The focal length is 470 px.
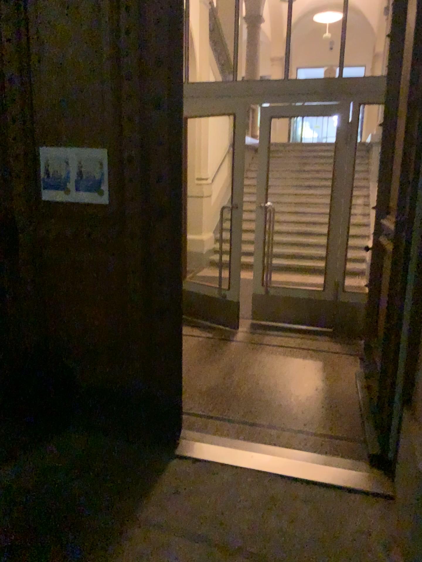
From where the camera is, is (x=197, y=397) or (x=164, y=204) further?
(x=197, y=397)

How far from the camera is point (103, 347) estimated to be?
2.84 meters

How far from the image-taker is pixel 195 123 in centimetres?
473

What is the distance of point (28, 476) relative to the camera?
2.48 meters

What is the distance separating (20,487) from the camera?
94.4 inches

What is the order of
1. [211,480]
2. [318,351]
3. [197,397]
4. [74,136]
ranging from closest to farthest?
[211,480] → [74,136] → [197,397] → [318,351]

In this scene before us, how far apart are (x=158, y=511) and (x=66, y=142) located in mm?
1987

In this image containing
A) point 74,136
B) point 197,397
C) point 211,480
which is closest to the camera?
point 211,480

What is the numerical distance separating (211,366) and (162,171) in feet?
6.45

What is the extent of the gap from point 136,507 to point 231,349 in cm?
216

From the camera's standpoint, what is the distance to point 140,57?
239cm

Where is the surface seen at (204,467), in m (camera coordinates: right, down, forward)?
(-0.03, 1.05, 2.55)

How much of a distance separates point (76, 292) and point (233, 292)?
2289mm

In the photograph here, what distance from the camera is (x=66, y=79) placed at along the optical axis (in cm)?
256

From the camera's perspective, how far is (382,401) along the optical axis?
2.58 metres

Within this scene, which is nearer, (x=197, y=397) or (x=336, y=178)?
(x=197, y=397)

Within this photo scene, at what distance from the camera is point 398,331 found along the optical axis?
98.7 inches

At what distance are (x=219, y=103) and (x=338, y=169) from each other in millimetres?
1304

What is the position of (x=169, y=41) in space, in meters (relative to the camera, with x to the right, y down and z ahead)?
(-0.20, -1.17, 2.35)

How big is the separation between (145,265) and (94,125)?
32.0 inches

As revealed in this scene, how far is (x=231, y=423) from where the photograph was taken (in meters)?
3.03

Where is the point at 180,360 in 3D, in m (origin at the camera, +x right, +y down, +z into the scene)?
(-0.19, 0.54, 2.99)
